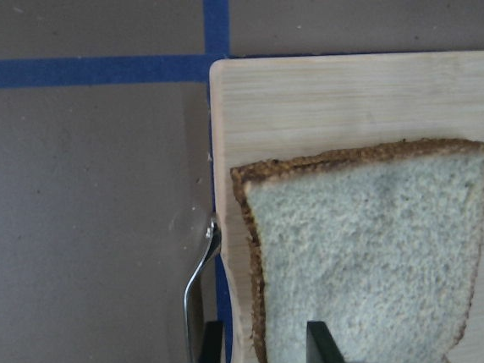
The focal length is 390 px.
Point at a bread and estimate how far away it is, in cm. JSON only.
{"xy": [370, 271], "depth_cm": 16.8}
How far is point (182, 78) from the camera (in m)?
0.156
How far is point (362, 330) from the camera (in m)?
0.176
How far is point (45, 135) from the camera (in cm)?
15.2
